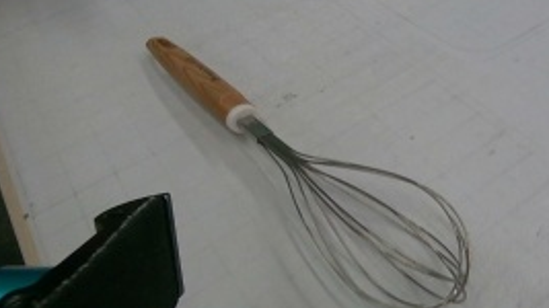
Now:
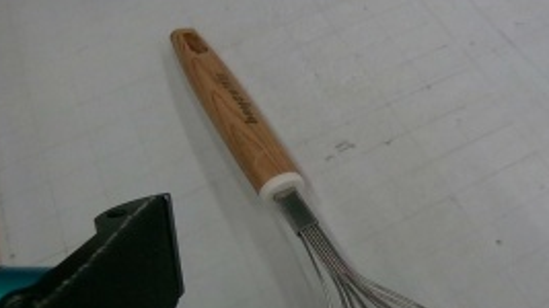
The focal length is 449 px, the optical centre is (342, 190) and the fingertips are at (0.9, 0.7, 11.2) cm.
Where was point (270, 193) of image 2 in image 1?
[233, 118]
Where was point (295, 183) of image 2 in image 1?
[252, 111]
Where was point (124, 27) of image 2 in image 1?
[108, 47]
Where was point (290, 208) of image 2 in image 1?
[250, 127]
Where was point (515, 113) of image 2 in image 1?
[414, 60]
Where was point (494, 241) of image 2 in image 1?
[408, 137]
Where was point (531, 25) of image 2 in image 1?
[420, 7]
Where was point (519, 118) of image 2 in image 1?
[417, 62]
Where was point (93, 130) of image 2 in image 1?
[90, 115]
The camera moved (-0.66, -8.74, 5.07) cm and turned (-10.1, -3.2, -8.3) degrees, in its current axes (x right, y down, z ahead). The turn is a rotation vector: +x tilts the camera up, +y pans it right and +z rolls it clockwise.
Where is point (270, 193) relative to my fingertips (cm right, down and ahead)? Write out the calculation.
Match in image 1: (233, 118)
Lens distortion: small
Without the rotation = (233, 118) rotated by (10.1, 3.2, 8.3) degrees = (272, 21)
Shift in y = 21 - 193 = -172 px
Pixels from centre = 21 - 190 = -169 px
Depth = (focal length · move down - pixels from centre · move ahead) / shift = (449 · (-8.74) - (-169) · 5.07) / (-172) = (-3924.26 - (-856.83)) / (-172) = -3067.43 / (-172) = 17.8 cm
Right of the camera = (x - centre x) · depth / focal length = (270 - 342) · 17.8 / 449 = -2.9 cm
Down from the camera = (y - centre y) · depth / focal length = (193 - 190) · 17.8 / 449 = 0.1 cm
From the fingertips = (right, down, depth) - fingertips = (-2.9, 0.1, 17.8) - (0.9, 0.7, 11.2) = (-3.8, -0.6, 6.6) cm
Between the fingers? no
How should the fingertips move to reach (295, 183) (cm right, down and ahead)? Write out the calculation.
Match in image 1: (252, 111)
Lens distortion: small
Without the rotation = (252, 111) rotated by (10.1, 3.2, 8.3) degrees = (293, 16)
Shift in y = 16 - 183 = -167 px
Pixels from centre = 16 - 190 = -174 px
Depth = (focal length · move down - pixels from centre · move ahead) / shift = (449 · (-8.74) - (-174) · 5.07) / (-167) = (-3924.26 - (-882.18)) / (-167) = -3042.08 / (-167) = 18.2 cm
Right of the camera = (x - centre x) · depth / focal length = (295 - 342) · 18.2 / 449 = -1.9 cm
Down from the camera = (y - centre y) · depth / focal length = (183 - 190) · 18.2 / 449 = -0.3 cm
From the fingertips = (right, down, depth) - fingertips = (-1.9, -0.3, 18.2) - (0.9, 0.7, 11.2) = (-2.8, -1.0, 7.0) cm
Between the fingers? no
